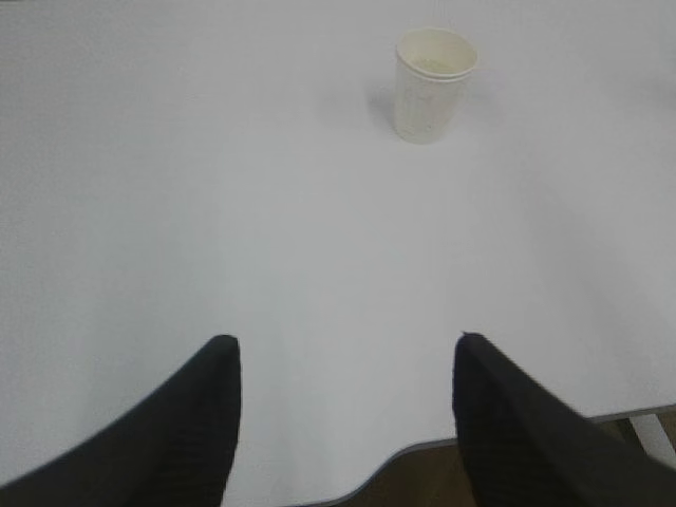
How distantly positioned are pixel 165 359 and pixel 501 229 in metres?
0.292

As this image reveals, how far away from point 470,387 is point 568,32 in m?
0.670

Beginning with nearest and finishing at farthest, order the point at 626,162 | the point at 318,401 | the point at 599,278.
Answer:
the point at 318,401, the point at 599,278, the point at 626,162

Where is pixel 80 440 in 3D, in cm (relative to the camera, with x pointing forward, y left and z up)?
(32.7, 16.0, -12.8)

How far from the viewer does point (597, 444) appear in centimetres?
7.5

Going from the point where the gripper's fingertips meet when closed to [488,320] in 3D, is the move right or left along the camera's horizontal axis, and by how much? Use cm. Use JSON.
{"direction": "right", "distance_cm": 11.2}

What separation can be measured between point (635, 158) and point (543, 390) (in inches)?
20.12

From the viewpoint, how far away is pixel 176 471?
8.0 centimetres

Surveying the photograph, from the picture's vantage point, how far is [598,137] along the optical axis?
0.536 meters

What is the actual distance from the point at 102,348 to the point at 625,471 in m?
0.363

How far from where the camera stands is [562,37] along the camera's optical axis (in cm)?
64.4

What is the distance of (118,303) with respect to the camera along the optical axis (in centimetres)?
38.7

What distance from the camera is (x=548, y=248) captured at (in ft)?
1.454

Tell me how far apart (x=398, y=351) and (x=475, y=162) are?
21.9 cm

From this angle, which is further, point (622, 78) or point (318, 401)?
point (622, 78)

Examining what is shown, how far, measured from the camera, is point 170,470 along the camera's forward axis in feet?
0.253

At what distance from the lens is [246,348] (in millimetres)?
372

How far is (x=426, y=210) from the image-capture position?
1.515 feet

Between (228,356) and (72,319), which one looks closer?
(228,356)

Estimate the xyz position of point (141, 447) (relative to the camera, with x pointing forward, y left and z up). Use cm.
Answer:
(7.5, 2.8, -3.0)

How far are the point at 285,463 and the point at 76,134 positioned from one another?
35.9 centimetres

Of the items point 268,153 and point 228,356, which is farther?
point 268,153

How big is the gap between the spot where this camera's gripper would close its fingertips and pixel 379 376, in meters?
0.254

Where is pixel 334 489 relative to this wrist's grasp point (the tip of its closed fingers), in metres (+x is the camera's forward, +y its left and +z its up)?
(0.198, 0.005, -0.123)

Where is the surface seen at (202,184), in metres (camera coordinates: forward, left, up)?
(0.464, 0.121, 0.046)

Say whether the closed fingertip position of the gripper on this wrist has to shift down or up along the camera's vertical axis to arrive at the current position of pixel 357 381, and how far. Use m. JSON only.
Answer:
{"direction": "down", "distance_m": 0.069}

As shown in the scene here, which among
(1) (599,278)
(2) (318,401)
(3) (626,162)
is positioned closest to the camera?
(2) (318,401)
